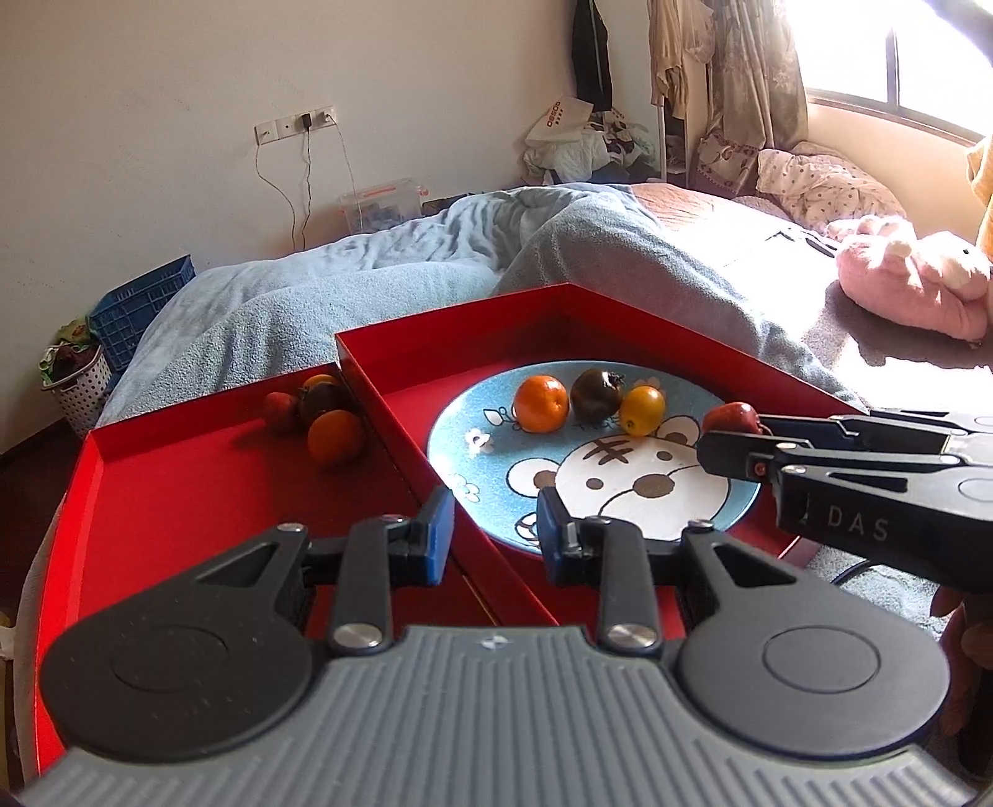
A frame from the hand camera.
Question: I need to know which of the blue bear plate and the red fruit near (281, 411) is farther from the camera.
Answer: It would be the red fruit.

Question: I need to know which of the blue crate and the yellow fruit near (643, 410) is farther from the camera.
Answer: It would be the blue crate.

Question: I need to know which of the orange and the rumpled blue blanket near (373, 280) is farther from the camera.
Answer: It would be the rumpled blue blanket.

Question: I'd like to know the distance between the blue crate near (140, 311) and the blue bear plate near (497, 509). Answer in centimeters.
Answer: Approximately 174.0 centimeters.

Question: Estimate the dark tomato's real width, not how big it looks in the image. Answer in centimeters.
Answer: I'd say 3.7 centimeters.

